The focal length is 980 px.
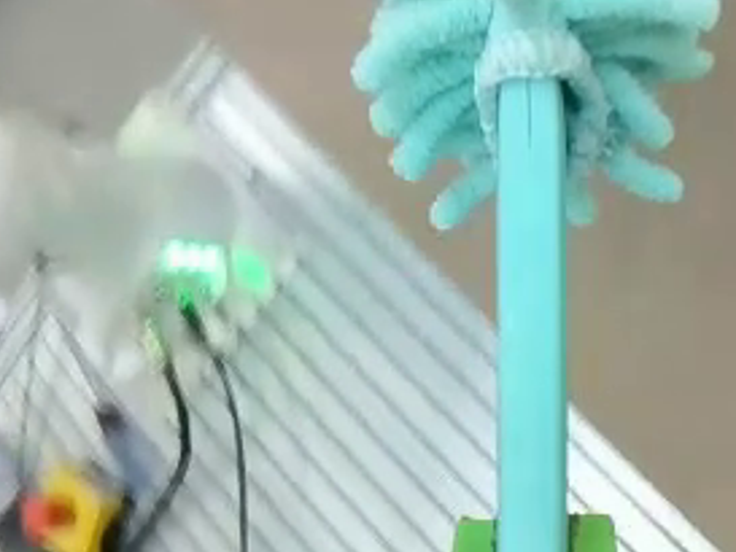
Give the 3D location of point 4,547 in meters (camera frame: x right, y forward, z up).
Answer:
(-0.399, 0.979, -0.290)

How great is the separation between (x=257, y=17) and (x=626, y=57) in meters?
0.646

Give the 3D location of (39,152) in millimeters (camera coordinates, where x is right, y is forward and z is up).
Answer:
(-243, 685, 90)

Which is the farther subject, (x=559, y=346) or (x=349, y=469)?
(x=349, y=469)

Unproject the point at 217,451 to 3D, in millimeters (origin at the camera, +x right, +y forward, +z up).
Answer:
(-143, 893, -162)

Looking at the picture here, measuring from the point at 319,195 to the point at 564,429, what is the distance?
743 millimetres

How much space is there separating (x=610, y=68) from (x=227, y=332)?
77.5cm

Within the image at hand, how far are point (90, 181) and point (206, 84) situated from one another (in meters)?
0.229

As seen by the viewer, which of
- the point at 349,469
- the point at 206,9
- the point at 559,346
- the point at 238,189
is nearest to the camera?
the point at 559,346

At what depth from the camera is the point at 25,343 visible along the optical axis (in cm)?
100.2

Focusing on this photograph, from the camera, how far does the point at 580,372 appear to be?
61.8 cm

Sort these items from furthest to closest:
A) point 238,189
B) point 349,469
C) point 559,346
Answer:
point 238,189 > point 349,469 > point 559,346

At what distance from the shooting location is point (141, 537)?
913 mm

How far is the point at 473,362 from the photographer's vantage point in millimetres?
795

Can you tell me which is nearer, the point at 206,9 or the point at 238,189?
the point at 206,9

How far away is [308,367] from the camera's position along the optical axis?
85.9cm

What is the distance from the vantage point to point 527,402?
0.127 meters

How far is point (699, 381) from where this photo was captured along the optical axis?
585 millimetres

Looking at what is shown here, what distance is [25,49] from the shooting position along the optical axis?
2083mm

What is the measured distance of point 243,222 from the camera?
890 mm

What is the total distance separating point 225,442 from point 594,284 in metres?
0.417

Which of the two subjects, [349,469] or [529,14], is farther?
[349,469]
